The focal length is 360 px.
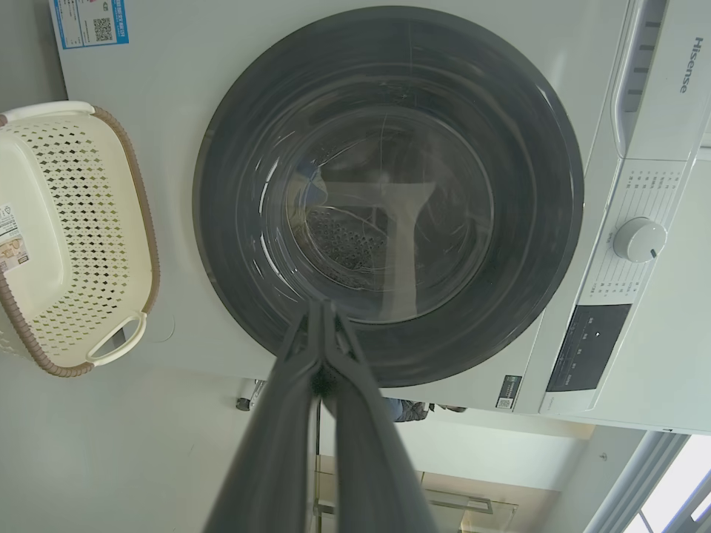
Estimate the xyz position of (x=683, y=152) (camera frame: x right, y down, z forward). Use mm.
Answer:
(339, -119, 394)

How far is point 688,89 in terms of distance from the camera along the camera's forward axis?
0.37m

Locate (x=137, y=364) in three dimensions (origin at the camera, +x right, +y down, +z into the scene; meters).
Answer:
(-0.383, 0.174, 0.602)

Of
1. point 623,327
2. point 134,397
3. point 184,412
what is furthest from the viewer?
point 184,412

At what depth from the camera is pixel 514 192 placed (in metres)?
0.44

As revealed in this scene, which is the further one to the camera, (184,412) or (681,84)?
(184,412)

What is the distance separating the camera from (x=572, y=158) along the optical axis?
1.335ft

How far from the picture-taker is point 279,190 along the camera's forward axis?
486 mm

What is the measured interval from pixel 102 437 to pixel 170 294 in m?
0.33

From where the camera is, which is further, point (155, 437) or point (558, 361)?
point (155, 437)

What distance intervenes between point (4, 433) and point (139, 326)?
21.3 centimetres

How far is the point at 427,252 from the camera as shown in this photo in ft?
1.68

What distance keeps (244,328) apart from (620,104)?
519 mm

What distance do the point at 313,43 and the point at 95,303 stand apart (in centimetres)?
45.8

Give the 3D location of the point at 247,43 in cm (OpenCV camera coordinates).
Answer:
(-12.5, -26.0, 40.0)

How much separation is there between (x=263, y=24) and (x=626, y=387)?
2.241 feet

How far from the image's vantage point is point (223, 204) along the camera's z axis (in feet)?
1.46

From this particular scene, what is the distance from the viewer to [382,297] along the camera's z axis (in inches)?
21.52

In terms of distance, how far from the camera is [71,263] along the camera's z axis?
0.48 meters

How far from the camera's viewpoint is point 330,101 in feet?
1.39

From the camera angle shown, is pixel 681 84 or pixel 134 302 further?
pixel 134 302

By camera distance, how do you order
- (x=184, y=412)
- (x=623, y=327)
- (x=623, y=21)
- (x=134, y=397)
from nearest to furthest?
(x=623, y=21) < (x=623, y=327) < (x=134, y=397) < (x=184, y=412)

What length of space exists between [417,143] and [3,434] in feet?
2.13
